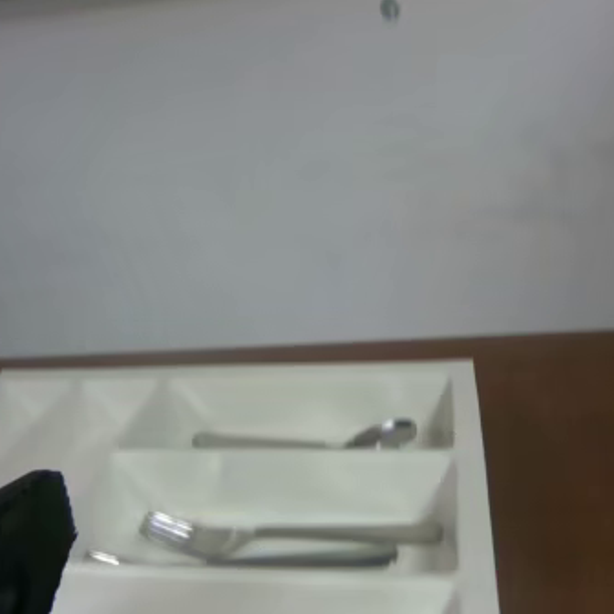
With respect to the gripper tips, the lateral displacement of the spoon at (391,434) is 3.1 cm to the right.
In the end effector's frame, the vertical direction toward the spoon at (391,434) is down.
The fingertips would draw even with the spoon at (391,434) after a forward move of 28.6 cm.
